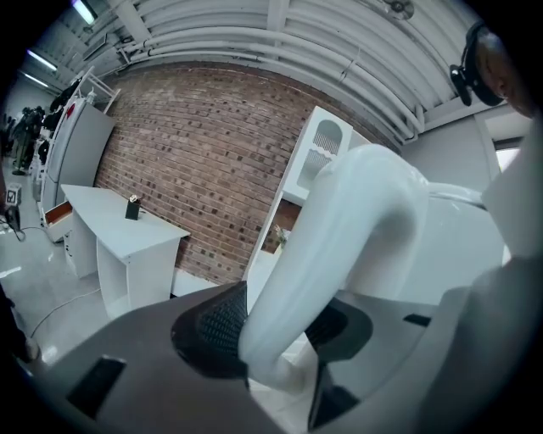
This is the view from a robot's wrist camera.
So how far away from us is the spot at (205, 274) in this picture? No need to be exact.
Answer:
Its depth is about 40 inches.
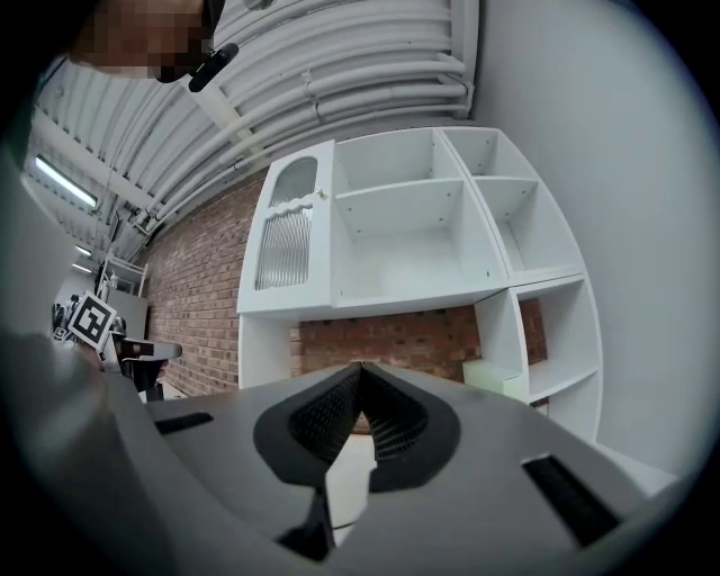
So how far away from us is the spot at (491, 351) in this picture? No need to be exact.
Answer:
Its depth is about 16 inches.
